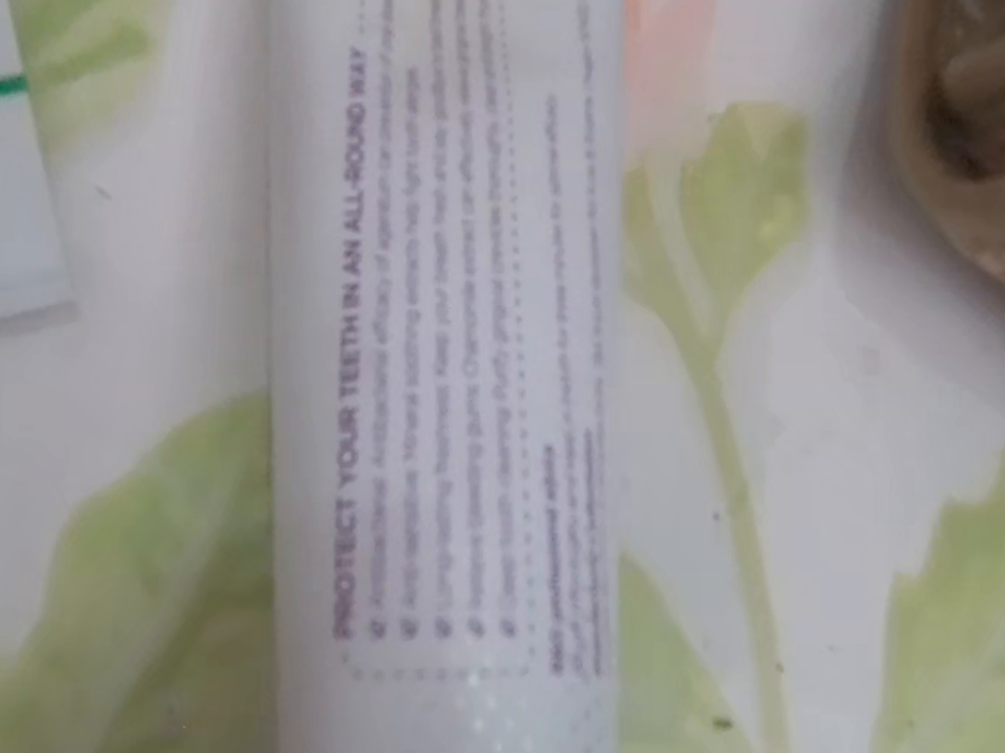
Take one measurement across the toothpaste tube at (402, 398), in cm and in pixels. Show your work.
Physical size ≈ 3.2 cm
Opposite edges: (271, 397), (608, 400)
Size in the image = √((608 − 271)² + (400 − 397)²) = 337 px
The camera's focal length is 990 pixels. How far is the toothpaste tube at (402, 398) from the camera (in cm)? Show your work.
Distance = focal length × physical size / size in the image = 990 × 3.2 / 337 = 9.4 cm
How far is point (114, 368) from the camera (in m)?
0.102
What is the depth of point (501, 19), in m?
0.109
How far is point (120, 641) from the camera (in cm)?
9.6
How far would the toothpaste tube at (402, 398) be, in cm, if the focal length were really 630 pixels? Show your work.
Distance = focal length × physical size / size in the image = 630 × 3.2 / 337 = 6.0 cm
